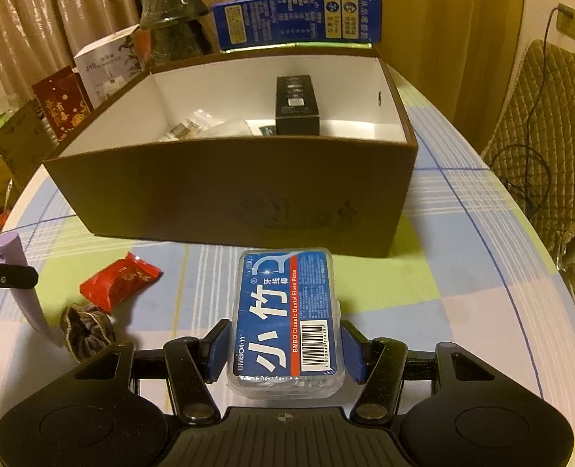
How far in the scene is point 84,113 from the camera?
486 millimetres

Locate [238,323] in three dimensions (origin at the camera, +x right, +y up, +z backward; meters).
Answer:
(-0.022, -0.041, -0.128)

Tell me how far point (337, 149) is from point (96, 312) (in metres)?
0.214

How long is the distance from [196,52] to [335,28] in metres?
0.244

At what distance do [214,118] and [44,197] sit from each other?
0.331m

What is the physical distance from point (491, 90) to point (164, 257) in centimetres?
98.4

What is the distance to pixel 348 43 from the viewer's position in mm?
421

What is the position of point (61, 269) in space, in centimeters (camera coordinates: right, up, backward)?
(-27.0, -3.8, -27.5)

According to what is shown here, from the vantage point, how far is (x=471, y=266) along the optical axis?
0.236 meters

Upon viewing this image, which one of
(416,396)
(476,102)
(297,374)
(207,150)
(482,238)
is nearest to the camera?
(297,374)

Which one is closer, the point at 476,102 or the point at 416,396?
the point at 416,396

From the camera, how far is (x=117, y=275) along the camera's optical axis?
0.226 m

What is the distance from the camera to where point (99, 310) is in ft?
0.664

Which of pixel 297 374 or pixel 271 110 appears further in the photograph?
pixel 271 110

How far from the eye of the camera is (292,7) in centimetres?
37.9

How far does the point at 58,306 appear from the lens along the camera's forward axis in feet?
0.793

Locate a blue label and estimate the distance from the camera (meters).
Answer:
(285, 318), 0.128 meters

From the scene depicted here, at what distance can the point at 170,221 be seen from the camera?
0.259 meters
